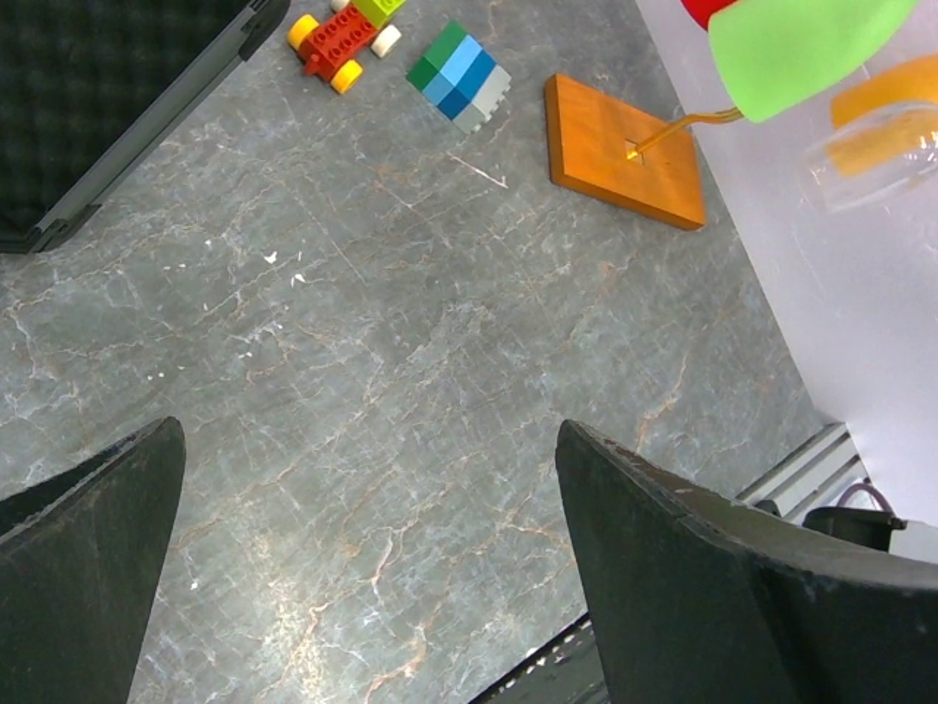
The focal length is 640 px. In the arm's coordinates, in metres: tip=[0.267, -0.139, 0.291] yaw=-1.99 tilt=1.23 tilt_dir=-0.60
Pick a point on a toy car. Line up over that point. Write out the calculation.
Toy car: at (330, 43)
Going straight down, the gripper lands at: (174, 511)
Offset right in the image ~ 0.083 m
Offset up in the image ~ 0.362 m
Image right, in the arm's axes = (cos(yaw), sin(yaw)) = (cos(-1.99), sin(-1.99)) = (-0.407, -0.913)
Image up, in the arm's axes = (-sin(yaw), cos(yaw)) = (0.913, -0.407)
Move = offset right * image right + offset up * image up = 0.083 * (-0.407, -0.913) + 0.362 * (0.913, -0.407) = (0.297, -0.223) m
New position = tip + move = (0.267, -0.139) + (0.297, -0.223) = (0.564, -0.362) m
Distance to move = sqrt(0.297**2 + (-0.223)**2) = 0.371 m
Lined up already (within 0.02 m)? 0.371 >= 0.02, so no
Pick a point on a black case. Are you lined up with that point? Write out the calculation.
Black case: at (10, 99)
Going straight down, the gripper lands at: (174, 511)
Offset right in the image ~ -0.115 m
Offset up in the image ~ 0.202 m
Image right, in the arm's axes = (cos(yaw), sin(yaw)) = (cos(-1.99), sin(-1.99)) = (-0.407, -0.913)
Image up, in the arm's axes = (-sin(yaw), cos(yaw)) = (0.913, -0.407)
Move = offset right * image right + offset up * image up = -0.115 * (-0.407, -0.913) + 0.202 * (0.913, -0.407) = (0.231, 0.023) m
New position = tip + move = (0.267, -0.139) + (0.231, 0.023) = (0.498, -0.116) m
Distance to move = sqrt(0.231**2 + 0.023**2) = 0.232 m
Lined up (within 0.02 m)? 0.232 >= 0.02, so no
